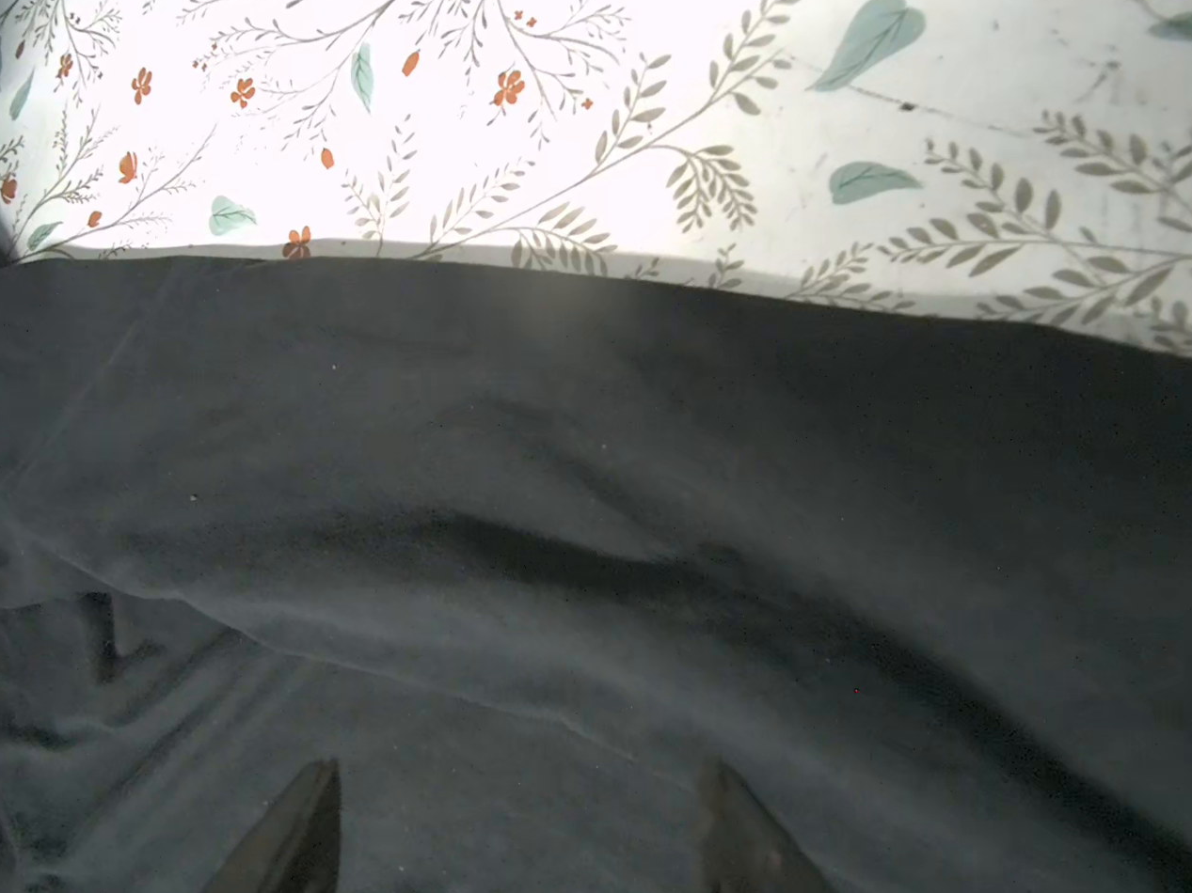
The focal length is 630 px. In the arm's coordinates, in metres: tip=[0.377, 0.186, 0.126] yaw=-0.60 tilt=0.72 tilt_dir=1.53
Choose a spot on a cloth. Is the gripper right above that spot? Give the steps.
Cloth: pixel (516, 540)
Spot straight below the gripper: (651, 669)
Offset right in the picture ~ -0.044 m
Offset up in the picture ~ 0.034 m
Picture right, in the arm's axes = (cos(yaw), sin(yaw)) = (cos(-0.60), sin(-0.60)) = (0.825, -0.565)
Picture up, in the arm's axes = (-sin(yaw), cos(yaw)) = (0.565, 0.825)
Move = offset right * picture right + offset up * picture up = -0.044 * (0.825, -0.565) + 0.034 * (0.565, 0.825) = (-0.017, 0.053) m
Target = tip + move = (0.377, 0.186) + (-0.017, 0.053) = (0.360, 0.239) m
Length of the move = sqrt((-0.017)**2 + 0.053**2) = 0.056 m
Lined up (within 0.02 m)? 0.056 >= 0.02, so no
